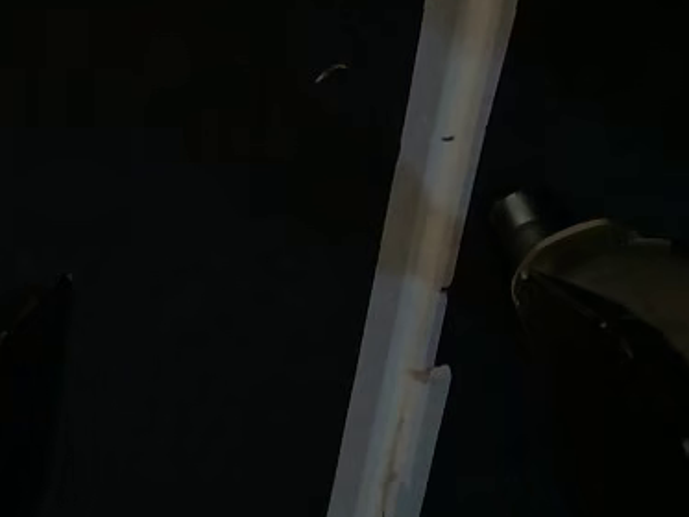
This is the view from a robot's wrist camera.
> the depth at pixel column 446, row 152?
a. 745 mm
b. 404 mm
b
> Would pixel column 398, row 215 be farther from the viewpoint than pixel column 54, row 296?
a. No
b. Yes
b
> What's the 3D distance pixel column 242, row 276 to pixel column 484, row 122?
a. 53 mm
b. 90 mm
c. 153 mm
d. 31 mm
c
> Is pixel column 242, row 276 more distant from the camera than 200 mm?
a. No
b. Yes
b
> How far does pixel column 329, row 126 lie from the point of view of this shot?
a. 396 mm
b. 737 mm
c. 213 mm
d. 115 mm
a
